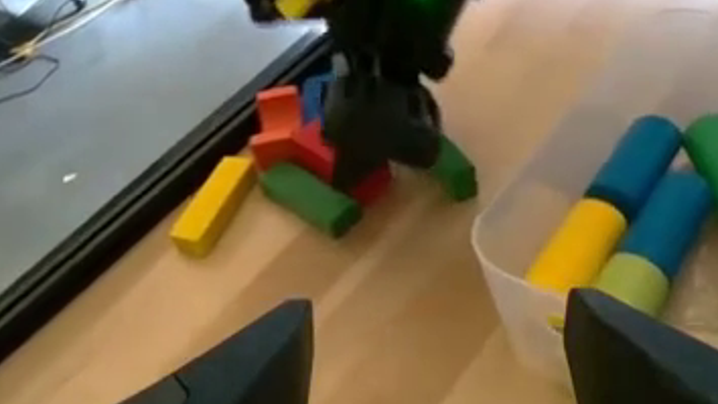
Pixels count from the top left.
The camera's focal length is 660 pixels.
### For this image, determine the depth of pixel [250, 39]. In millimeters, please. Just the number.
2496

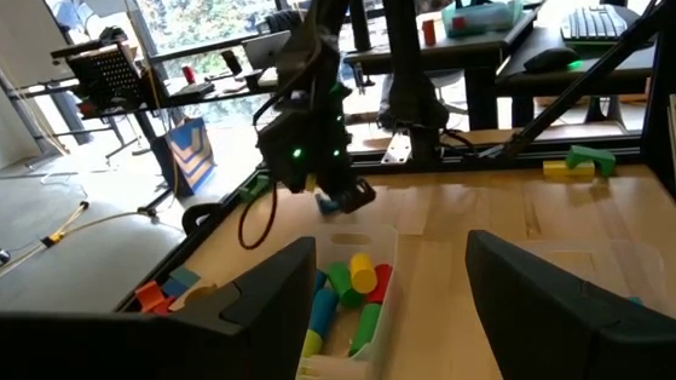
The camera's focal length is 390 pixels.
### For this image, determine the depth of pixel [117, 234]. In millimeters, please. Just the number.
2802

